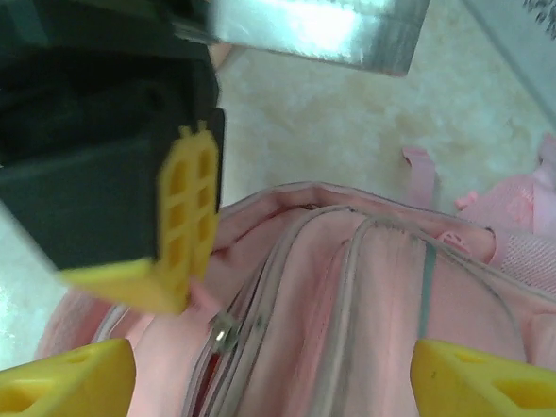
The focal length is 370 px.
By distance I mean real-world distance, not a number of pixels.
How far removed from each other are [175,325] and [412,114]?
0.37 metres

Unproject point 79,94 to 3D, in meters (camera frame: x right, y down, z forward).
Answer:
(-0.051, -0.029, 0.094)

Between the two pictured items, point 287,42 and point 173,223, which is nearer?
point 287,42

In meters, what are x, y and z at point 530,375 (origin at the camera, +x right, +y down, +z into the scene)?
(0.049, 0.033, 0.072)

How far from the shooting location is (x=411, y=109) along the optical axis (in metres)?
0.42

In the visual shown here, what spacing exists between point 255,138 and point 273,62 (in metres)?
0.12

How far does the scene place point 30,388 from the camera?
6.8cm

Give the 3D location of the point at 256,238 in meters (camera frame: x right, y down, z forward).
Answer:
(-0.013, 0.017, 0.218)

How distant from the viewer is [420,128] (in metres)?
0.41

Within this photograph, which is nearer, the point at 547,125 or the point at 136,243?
the point at 136,243

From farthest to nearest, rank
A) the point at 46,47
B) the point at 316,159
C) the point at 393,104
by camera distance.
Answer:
the point at 393,104 > the point at 316,159 > the point at 46,47

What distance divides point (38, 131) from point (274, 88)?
0.33 meters

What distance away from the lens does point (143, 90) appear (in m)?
0.09

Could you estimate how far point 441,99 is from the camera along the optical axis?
446mm

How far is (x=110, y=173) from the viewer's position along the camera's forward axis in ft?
0.30

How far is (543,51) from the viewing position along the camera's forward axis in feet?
1.67

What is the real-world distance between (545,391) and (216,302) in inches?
3.72

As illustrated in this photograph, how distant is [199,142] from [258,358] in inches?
3.39

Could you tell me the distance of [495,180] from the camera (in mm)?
391

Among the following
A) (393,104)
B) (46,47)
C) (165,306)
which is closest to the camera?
(46,47)

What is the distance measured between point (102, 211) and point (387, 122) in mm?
364

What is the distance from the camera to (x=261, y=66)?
16.30 inches

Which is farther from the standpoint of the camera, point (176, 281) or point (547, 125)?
point (547, 125)
